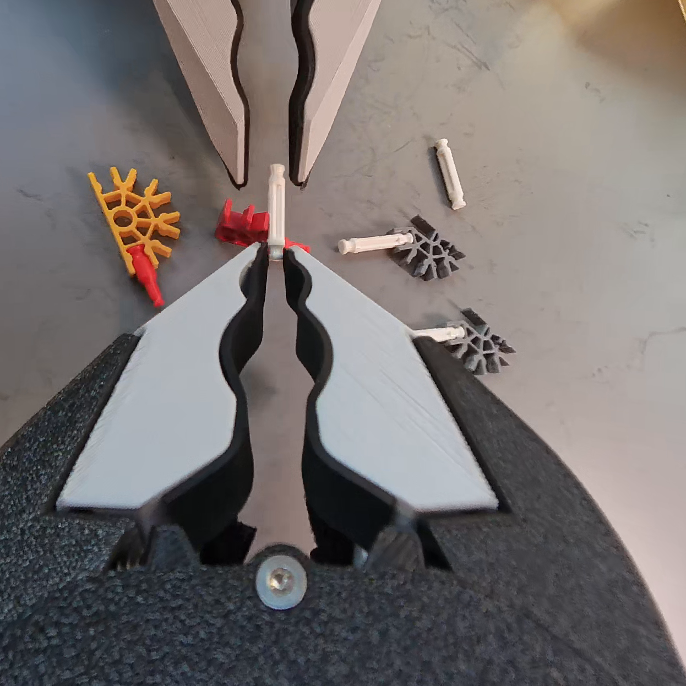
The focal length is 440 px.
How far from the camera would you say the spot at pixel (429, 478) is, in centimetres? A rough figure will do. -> 7 cm
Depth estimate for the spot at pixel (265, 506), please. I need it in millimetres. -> 156 mm
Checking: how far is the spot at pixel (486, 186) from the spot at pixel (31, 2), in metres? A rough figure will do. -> 0.21 m
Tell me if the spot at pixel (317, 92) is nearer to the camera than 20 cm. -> yes
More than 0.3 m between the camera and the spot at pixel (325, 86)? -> no
